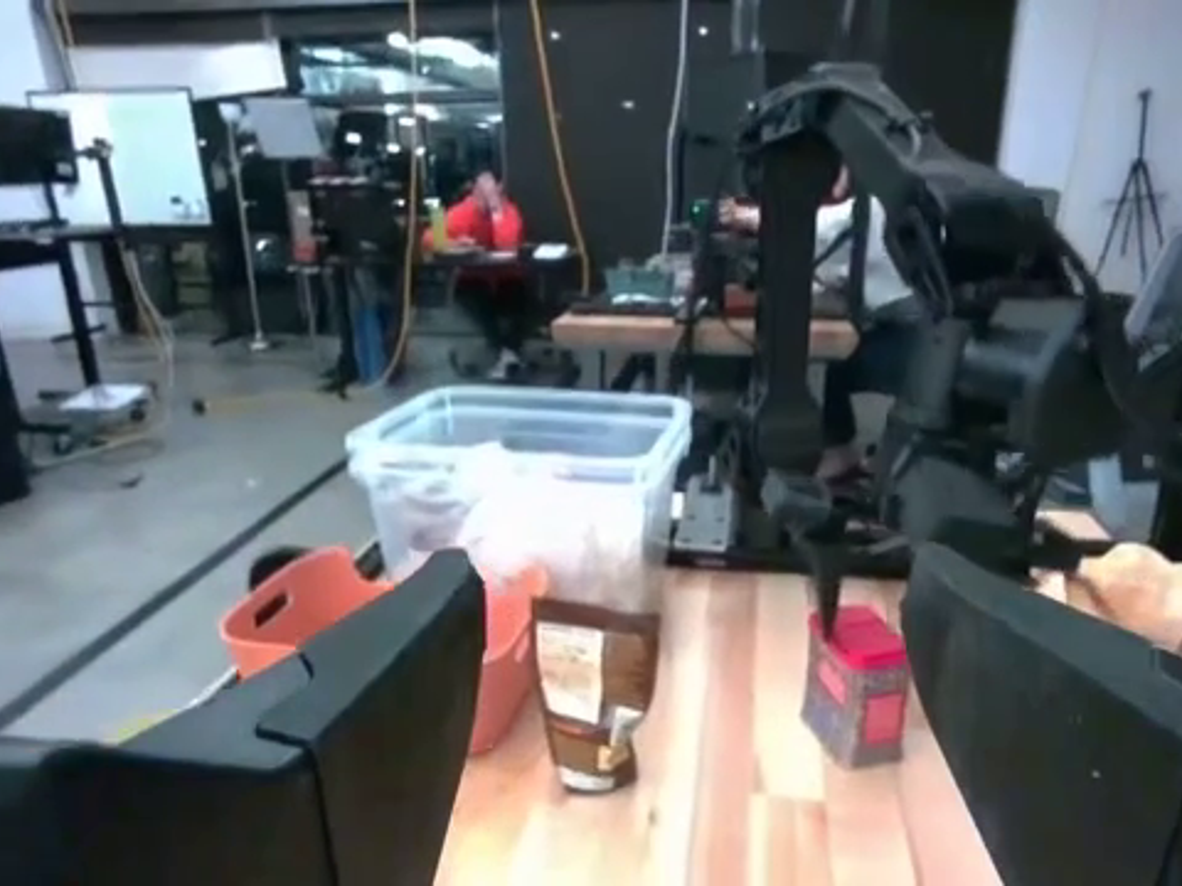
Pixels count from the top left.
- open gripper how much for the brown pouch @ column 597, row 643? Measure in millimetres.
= 69
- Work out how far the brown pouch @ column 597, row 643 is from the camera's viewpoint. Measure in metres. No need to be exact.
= 0.48
